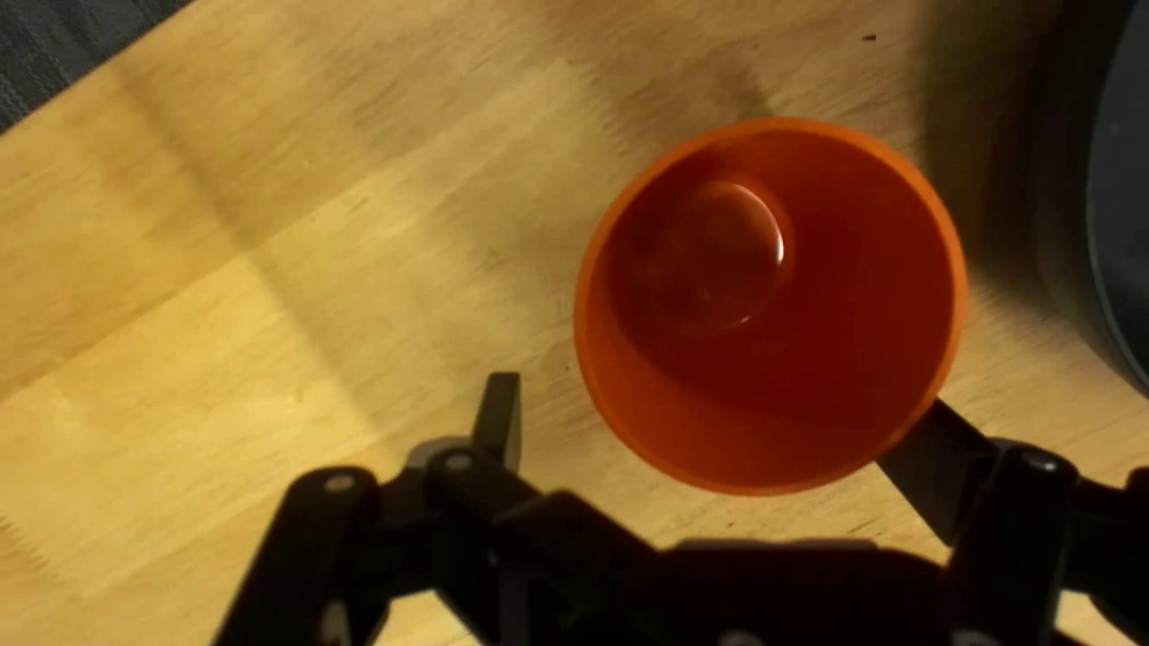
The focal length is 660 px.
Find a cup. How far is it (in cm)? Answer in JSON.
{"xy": [772, 297], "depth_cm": 20.8}
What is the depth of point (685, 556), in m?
0.086
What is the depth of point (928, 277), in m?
0.141
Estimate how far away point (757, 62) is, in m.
0.195
